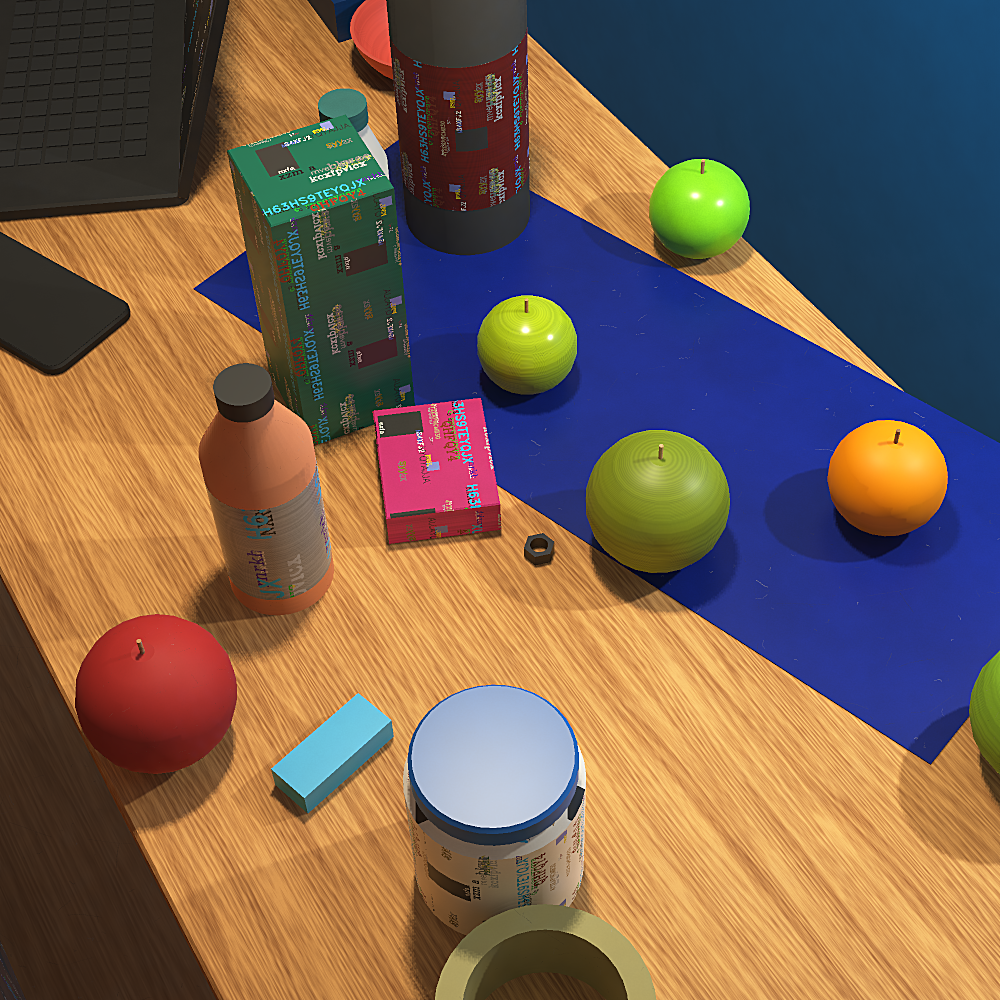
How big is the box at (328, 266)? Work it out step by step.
Actual size: about 19.4 cm
Endpoints: (302, 128), (359, 428)
Size in pixels = sqrt((359 - 302)^2 + (428 - 128)^2) = 305 px
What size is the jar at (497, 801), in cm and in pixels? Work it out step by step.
Actual size: about 10.7 cm
Endpoints: (481, 686), (512, 908)
Size in pixels = sqrt((512 - 481)^2 + (908 - 686)^2) = 224 px
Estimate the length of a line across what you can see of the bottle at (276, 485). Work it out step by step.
Actual size: about 5.9 cm
Endpoints: (210, 502), (318, 475)
Size in pixels = sqrt((318 - 210)^2 + (502 - 475)^2) = 111 px
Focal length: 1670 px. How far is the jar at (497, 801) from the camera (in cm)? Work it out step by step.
Depth = focal length * actual size / size in pixels = 1670 * 10.7 / 224 = 79.8 cm
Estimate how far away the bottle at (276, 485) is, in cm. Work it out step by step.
Depth = focal length * actual size / size in pixels = 1670 * 5.9 / 111 = 88.8 cm
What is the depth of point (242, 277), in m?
1.144
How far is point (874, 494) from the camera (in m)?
0.945
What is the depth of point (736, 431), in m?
1.043
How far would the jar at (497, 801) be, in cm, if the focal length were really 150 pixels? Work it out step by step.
Depth = focal length * actual size / size in pixels = 150 * 10.7 / 224 = 7.2 cm
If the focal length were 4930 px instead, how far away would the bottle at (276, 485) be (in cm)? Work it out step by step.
Depth = focal length * actual size / size in pixels = 4930 * 5.9 / 111 = 262.0 cm
